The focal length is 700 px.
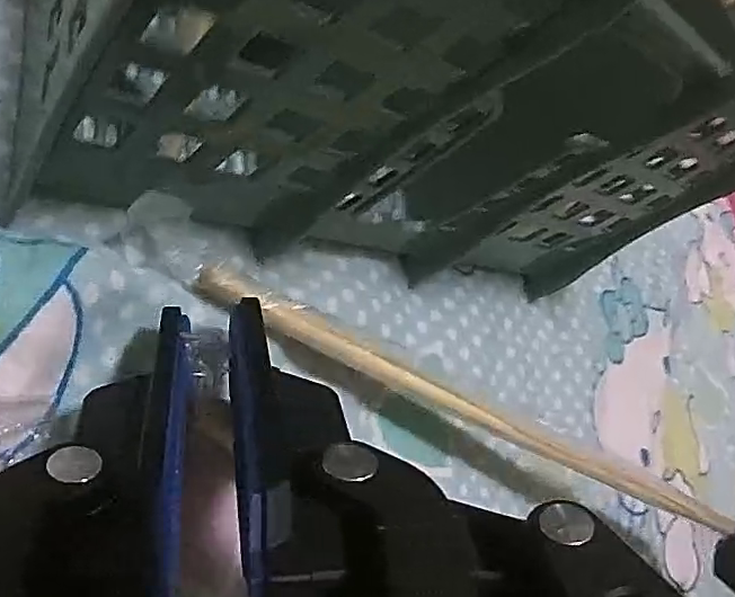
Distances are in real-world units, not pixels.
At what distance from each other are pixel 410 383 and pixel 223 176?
0.063 metres

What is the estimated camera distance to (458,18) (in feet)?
0.310

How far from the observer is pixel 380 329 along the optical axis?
171mm

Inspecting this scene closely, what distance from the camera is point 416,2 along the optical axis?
9.0 centimetres

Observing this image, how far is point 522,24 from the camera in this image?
0.097 metres

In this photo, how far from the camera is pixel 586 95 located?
127mm

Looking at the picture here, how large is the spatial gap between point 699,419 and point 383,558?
0.882 feet

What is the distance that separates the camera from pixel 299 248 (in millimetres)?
161

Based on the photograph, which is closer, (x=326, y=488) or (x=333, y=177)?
(x=326, y=488)

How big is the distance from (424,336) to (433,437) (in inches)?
1.05

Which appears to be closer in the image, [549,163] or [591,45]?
[591,45]

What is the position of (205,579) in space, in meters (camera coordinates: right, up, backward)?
(-0.027, -0.053, -0.119)

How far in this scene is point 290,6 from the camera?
86 millimetres

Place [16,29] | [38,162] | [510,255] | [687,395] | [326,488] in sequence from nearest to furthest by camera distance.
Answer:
[326,488] < [38,162] < [16,29] < [510,255] < [687,395]

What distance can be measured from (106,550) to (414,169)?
96 mm

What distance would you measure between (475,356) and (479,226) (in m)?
0.039

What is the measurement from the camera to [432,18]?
0.093 meters

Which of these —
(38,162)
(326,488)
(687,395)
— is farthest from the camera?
(687,395)

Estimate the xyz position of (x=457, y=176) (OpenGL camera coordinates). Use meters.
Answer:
(0.021, 0.027, -0.158)

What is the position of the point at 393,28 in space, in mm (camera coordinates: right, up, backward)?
(5, 38, -95)

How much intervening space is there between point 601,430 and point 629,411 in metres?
0.025

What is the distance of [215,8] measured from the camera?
0.083m

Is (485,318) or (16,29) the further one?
(485,318)
